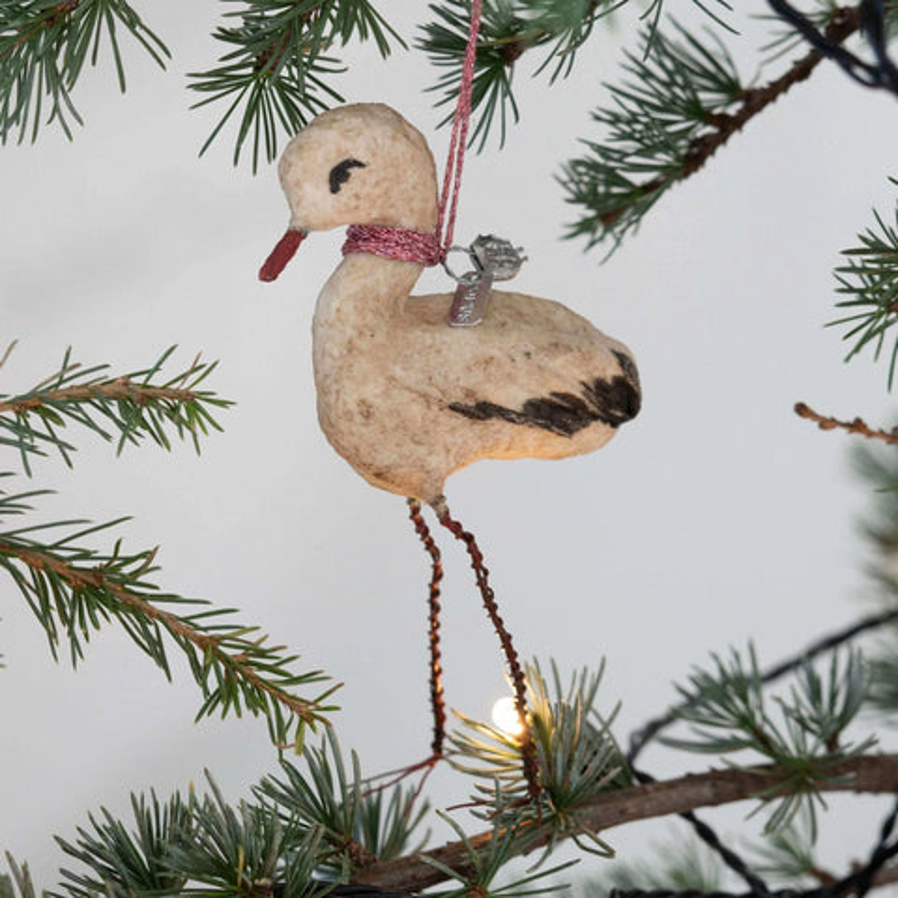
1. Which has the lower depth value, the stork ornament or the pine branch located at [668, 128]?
Pretty sure it's the stork ornament.
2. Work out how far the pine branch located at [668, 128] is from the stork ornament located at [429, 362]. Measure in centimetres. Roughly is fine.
approx 13cm
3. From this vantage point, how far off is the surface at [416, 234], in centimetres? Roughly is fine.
That's 38cm.
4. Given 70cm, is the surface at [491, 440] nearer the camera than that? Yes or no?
Yes
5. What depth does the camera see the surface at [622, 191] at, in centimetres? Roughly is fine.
Maybe 49cm.
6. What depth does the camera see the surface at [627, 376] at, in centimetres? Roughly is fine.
The camera is 39cm from the surface at [627, 376].
